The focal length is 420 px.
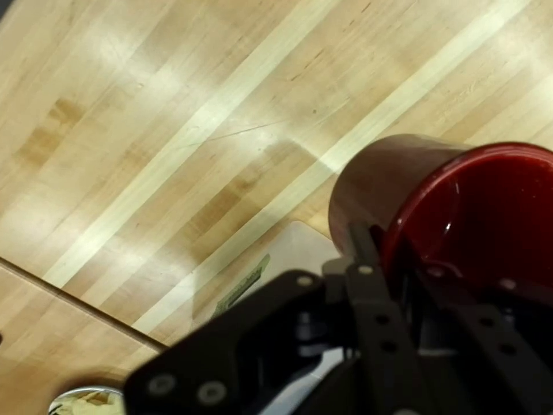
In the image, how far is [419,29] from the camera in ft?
1.326

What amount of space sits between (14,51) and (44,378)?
0.479 metres

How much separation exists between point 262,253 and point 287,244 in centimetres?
5.2

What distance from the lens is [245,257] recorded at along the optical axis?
0.541 m

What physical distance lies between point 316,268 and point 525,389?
1.183 feet

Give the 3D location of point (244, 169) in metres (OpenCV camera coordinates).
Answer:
(-0.035, -0.042, 0.476)

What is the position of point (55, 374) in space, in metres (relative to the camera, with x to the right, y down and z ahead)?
(-0.325, 0.247, 0.646)

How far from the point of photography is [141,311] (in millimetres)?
584

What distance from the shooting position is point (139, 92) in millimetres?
426

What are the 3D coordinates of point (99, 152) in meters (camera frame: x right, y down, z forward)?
(-0.186, -0.058, 0.460)

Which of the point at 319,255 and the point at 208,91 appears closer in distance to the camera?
the point at 208,91

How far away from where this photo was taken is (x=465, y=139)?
1.541ft

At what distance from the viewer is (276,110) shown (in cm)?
44.1

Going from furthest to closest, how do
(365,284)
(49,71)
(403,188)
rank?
(49,71) > (403,188) > (365,284)

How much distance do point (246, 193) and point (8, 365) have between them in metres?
0.446

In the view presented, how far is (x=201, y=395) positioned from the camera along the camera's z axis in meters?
0.084

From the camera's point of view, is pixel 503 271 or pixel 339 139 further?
pixel 339 139

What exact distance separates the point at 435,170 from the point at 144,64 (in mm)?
349

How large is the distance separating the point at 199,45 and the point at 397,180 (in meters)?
0.311

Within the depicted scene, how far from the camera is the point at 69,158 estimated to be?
1.517 feet

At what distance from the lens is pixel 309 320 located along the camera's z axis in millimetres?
116

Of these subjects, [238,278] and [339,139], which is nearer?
[339,139]

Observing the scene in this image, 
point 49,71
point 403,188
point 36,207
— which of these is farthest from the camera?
point 36,207
